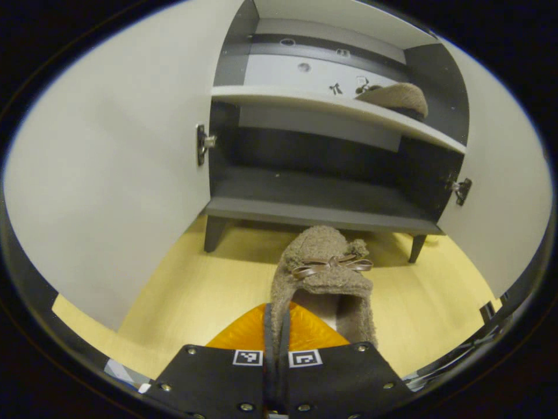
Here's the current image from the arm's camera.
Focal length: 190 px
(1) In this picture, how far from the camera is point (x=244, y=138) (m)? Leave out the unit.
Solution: 0.463
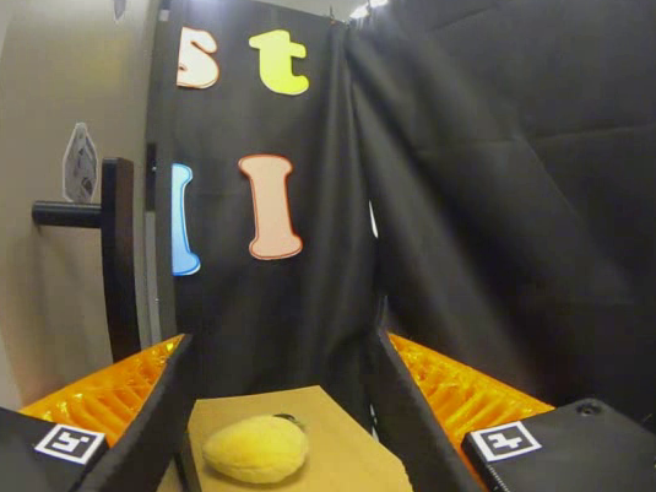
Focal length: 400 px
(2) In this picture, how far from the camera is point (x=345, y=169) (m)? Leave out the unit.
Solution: 1.107
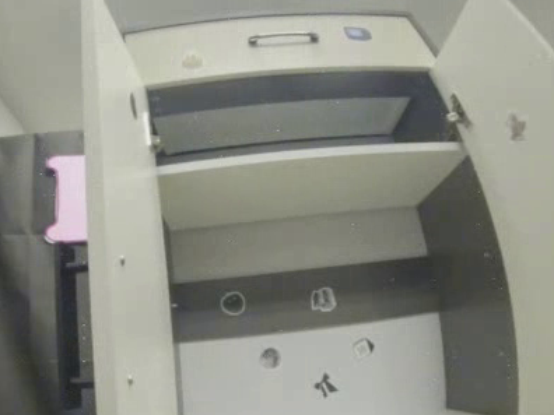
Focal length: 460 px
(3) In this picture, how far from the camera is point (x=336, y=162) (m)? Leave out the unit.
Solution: 0.684
